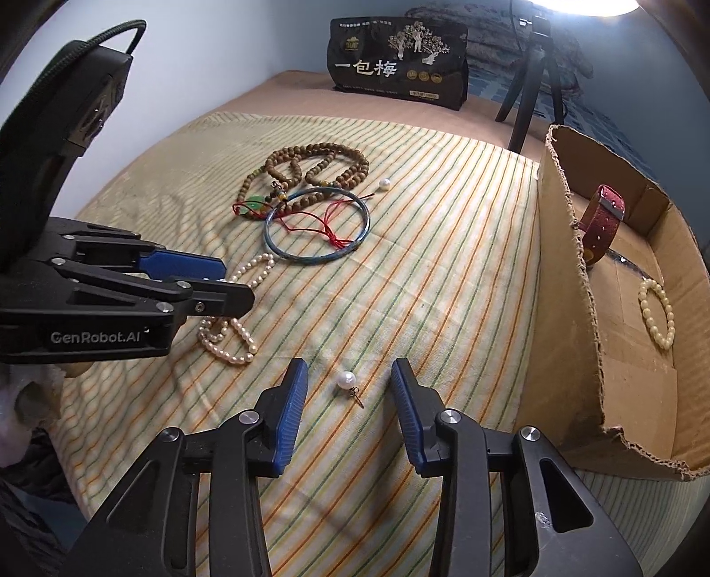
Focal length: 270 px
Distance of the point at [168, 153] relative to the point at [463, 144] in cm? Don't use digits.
Forty centimetres.
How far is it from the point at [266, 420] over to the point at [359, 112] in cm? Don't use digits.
Thirty-seven centimetres.
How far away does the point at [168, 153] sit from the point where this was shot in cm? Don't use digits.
Thirty centimetres.
